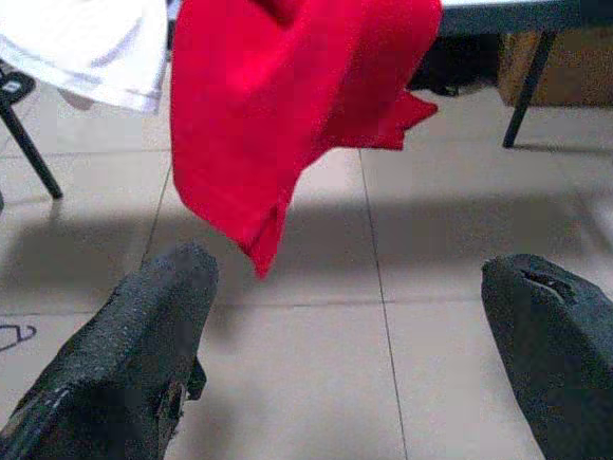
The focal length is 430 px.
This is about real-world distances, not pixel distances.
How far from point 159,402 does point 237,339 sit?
2.781ft

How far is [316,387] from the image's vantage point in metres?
0.819

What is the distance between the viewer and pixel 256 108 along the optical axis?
225 mm

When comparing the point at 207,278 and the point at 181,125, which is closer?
the point at 207,278

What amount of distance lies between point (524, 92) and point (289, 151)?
1.148m

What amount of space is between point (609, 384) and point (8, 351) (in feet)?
3.537

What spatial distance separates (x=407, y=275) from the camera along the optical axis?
3.190ft

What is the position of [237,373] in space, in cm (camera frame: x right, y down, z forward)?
(-13.8, 28.4, 83.9)

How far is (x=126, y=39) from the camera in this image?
0.229 meters

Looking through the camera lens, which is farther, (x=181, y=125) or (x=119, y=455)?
(x=181, y=125)

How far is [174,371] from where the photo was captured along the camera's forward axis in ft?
0.251

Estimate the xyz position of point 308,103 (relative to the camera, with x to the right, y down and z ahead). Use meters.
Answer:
(0.000, -0.067, 0.228)

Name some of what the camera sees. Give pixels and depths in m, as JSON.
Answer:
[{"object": "red garment", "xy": [291, 100], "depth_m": 0.226}]

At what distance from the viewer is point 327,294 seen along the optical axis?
94.9 centimetres

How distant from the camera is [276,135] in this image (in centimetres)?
23.3

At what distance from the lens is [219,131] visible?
23.3cm

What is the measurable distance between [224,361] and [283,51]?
2.458ft

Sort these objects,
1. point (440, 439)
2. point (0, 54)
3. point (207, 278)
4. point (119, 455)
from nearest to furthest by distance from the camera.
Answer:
point (119, 455) → point (207, 278) → point (0, 54) → point (440, 439)
